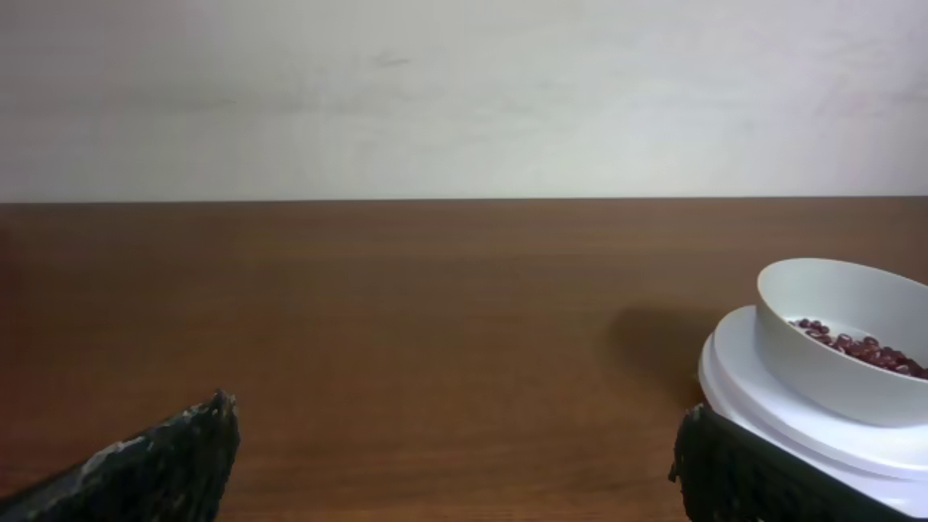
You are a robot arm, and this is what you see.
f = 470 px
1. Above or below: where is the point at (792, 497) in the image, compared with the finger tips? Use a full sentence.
The point at (792, 497) appears below the finger tips in the image.
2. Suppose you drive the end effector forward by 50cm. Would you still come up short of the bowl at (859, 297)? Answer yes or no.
No.
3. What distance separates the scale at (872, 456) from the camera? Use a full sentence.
The z-distance from the camera to the scale is 25.1cm.
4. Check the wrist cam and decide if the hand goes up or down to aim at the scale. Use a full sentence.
In the camera picture, the vertical way to aim at the scale is down.
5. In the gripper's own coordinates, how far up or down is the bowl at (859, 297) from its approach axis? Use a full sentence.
The TCP, moving up or down in the gripper's own frame to center on the bowl at (859, 297), needs to go 9.1cm down.
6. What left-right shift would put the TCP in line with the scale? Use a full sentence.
With respect to the gripper tips, the lateral displacement of the scale is 22.0cm to the right.
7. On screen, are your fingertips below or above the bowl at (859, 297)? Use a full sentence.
In the picture, the fingertips are below the bowl at (859, 297).
